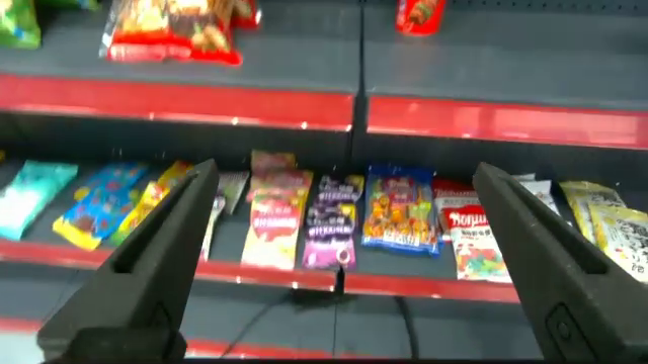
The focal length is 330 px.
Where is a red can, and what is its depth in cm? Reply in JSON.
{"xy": [415, 23], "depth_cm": 46.0}
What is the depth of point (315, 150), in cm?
78.9
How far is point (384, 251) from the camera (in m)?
0.664
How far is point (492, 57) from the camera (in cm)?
42.5
